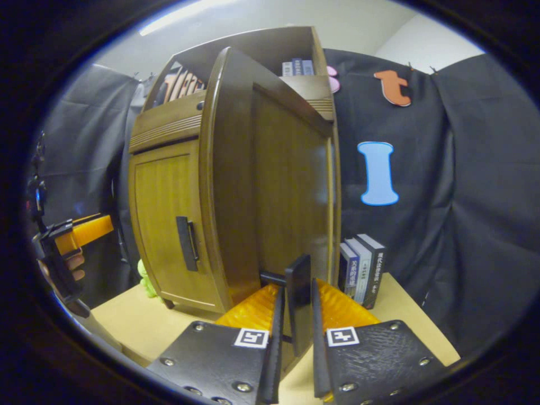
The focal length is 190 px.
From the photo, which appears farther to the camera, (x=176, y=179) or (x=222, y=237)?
(x=176, y=179)

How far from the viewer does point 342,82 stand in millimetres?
615

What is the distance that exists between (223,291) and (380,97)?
0.931 metres

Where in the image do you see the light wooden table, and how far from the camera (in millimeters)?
(408, 315), 307 millimeters

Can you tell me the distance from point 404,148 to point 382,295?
0.655 meters

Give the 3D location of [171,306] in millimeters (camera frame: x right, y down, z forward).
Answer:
(-380, 414, 482)

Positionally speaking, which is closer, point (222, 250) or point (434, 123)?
point (222, 250)

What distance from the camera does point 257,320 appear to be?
0.083 metres

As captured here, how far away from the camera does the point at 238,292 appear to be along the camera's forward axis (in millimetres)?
124

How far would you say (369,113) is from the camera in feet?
1.956

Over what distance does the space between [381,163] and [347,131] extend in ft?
0.658

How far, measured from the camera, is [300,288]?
0.118m

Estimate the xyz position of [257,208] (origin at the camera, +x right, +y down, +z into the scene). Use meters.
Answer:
(-0.011, 0.006, 0.157)

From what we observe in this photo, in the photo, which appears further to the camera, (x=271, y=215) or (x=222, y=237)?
(x=271, y=215)

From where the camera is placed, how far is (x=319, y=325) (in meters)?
0.070

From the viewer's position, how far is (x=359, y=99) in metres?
0.602

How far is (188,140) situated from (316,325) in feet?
1.346

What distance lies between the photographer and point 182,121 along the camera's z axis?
1.102ft
